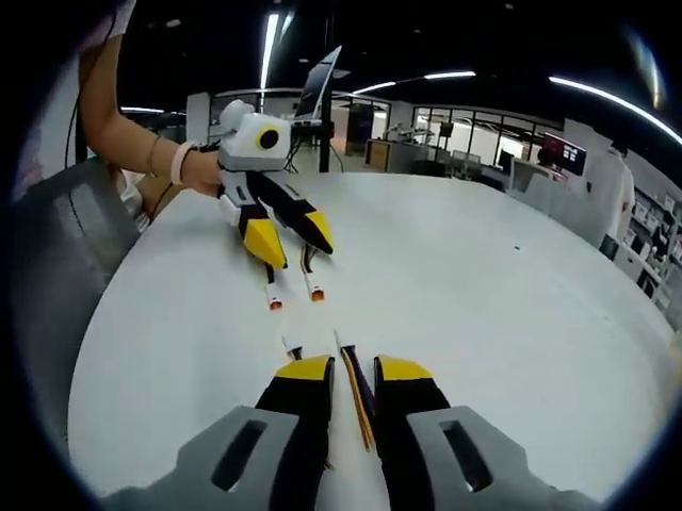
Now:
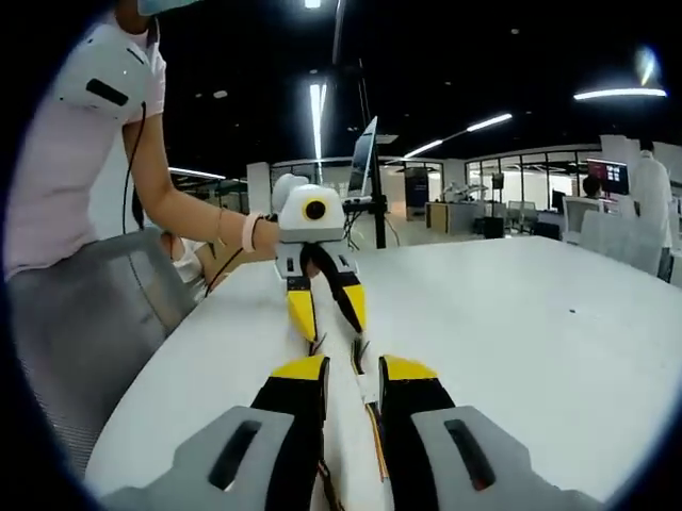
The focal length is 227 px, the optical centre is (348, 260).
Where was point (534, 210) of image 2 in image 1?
[478, 163]
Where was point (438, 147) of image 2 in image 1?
[390, 88]
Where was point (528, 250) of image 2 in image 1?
[472, 195]
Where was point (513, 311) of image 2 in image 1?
[460, 241]
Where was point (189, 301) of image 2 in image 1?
[133, 234]
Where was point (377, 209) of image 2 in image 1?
[324, 135]
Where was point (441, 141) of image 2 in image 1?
[394, 82]
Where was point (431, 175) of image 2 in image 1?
[376, 113]
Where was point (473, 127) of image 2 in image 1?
[432, 75]
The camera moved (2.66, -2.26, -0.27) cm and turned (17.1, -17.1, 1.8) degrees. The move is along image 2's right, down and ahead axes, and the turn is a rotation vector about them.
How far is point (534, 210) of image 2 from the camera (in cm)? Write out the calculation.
Match in image 1: (478, 163)
Lens distortion: too large to triangulate
Depth by eye ≈ 352.6 cm
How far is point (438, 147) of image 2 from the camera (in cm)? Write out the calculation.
Match in image 1: (390, 88)
Lens distortion: too large to triangulate
Depth by eye ≈ 499.5 cm
